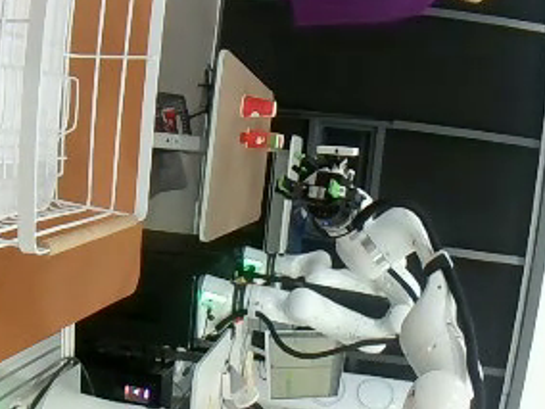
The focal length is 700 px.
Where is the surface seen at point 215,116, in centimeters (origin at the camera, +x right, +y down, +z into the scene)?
(-17.0, -26.8, 208.8)

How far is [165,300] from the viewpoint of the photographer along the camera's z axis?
7.084 feet

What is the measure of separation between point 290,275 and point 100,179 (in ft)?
6.391

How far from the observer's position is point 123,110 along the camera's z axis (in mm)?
1102

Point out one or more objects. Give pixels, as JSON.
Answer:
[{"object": "rack", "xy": [20, 24]}]

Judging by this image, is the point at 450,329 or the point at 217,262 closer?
the point at 450,329

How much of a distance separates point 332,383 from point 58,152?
285.1cm

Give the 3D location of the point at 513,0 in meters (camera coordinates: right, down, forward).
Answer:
(1.770, -1.542, 4.839)

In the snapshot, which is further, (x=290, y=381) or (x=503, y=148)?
(x=503, y=148)

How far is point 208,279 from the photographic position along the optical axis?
7.206 feet

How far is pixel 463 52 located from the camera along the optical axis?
194.16 inches

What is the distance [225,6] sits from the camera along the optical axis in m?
5.165

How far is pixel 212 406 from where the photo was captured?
2.392 metres

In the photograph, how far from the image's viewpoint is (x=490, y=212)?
4965 mm

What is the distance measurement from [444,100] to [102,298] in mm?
4271

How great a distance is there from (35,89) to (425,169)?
468.9 centimetres

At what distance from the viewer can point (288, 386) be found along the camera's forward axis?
11.060 ft

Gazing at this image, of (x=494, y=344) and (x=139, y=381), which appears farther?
(x=494, y=344)
